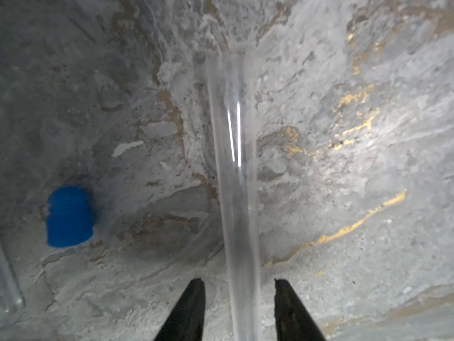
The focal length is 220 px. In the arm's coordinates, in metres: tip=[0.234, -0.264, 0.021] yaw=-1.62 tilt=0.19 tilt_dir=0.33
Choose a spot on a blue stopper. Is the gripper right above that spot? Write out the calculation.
Blue stopper: pixel (70, 219)
Going straight down, the gripper lands at: (243, 274)
Gap right in the picture ≈ -0.071 m
Gap up in the picture ≈ 0.031 m
Picture right, in the arm's axes = (cos(yaw), sin(yaw)) = (cos(-1.62), sin(-1.62)) = (-0.049, -0.999)
Picture up, in the arm's axes = (-sin(yaw), cos(yaw)) = (0.999, -0.049)
Move = gap right × picture right + gap up × picture up = -0.071 × (-0.049, -0.999) + 0.031 × (0.999, -0.049) = (0.034, 0.069) m
Target = tip + move = (0.234, -0.264) + (0.034, 0.069) = (0.268, -0.195) m
Distance to move = √(0.034² + 0.069²) = 0.077 m
Lined up (within 0.02 m)? 0.077 ≥ 0.02, so no
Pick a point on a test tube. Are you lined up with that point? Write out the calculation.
Test tube: pixel (230, 89)
Going straight down, the gripper lands at: (243, 274)
Gap right in the picture ≈ -0.004 m
Gap up in the picture ≈ 0.078 m
Picture right, in the arm's axes = (cos(yaw), sin(yaw)) = (cos(-1.62), sin(-1.62)) = (-0.049, -0.999)
Picture up, in the arm's axes = (-sin(yaw), cos(yaw)) = (0.999, -0.049)
Move = gap right × picture right + gap up × picture up = -0.004 × (-0.049, -0.999) + 0.078 × (0.999, -0.049) = (0.078, 0.000) m
Target = tip + move = (0.234, -0.264) + (0.078, 0.000) = (0.312, -0.264) m
Distance to move = √(0.078² + 0.000²) = 0.078 m
Lined up (within 0.02 m)? 0.078 ≥ 0.02, so no
